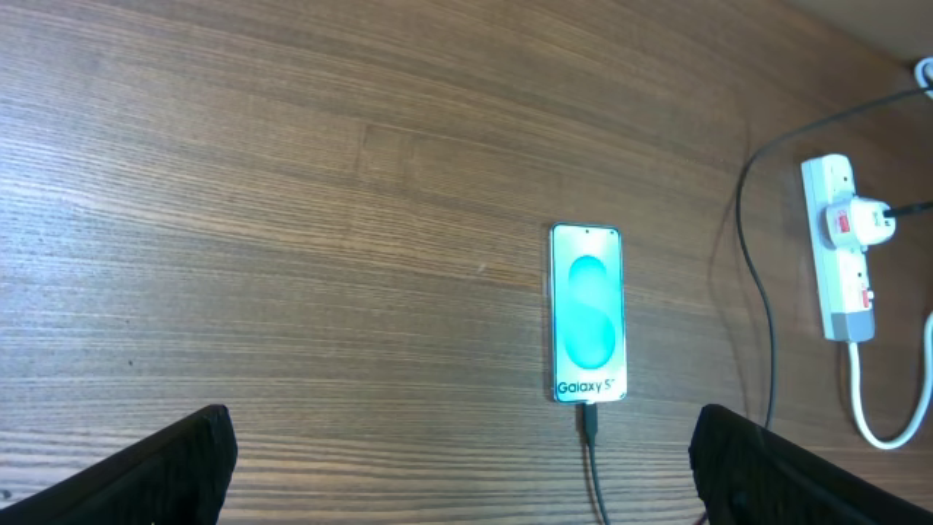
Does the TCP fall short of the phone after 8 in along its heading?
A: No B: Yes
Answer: B: Yes
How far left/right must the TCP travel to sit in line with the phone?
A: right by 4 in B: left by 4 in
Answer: A: right by 4 in
